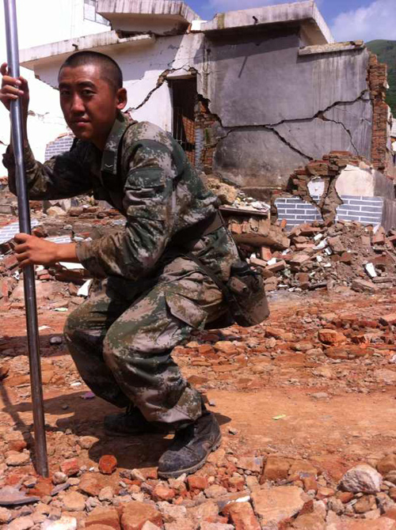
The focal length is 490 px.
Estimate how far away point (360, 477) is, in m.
1.83
